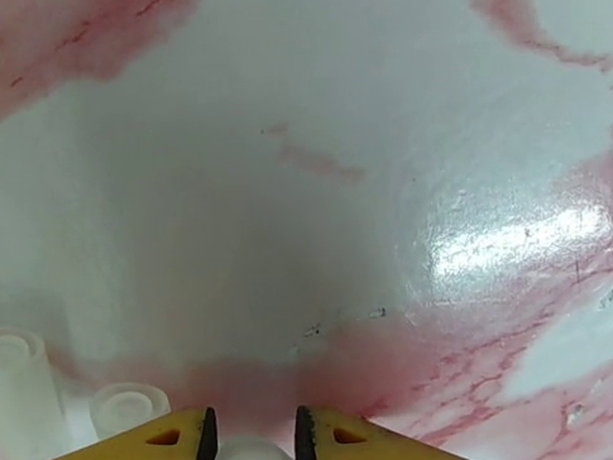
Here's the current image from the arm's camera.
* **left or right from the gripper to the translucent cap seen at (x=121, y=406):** left
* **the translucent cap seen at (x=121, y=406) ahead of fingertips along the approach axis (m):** 0.006
